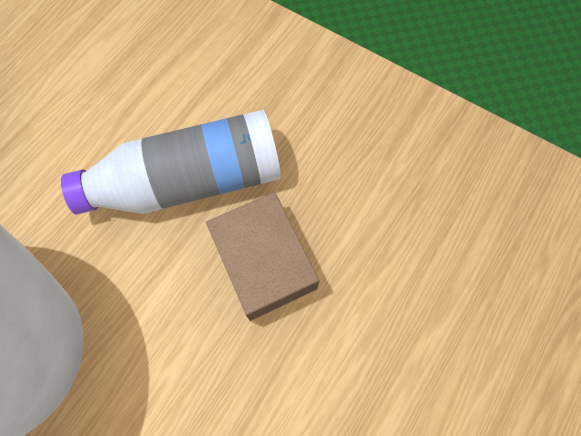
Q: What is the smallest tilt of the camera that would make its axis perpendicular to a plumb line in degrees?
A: 70
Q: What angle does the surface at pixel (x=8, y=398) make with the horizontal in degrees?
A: 83
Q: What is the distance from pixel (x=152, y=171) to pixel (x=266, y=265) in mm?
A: 98
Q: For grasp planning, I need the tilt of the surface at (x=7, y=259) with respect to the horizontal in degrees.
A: 85
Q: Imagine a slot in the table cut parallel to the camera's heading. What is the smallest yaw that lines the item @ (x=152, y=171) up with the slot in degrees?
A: 74
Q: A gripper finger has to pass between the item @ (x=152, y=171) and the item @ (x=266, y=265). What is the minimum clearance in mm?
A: 13
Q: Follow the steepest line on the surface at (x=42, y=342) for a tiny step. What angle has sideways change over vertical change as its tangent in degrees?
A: 9
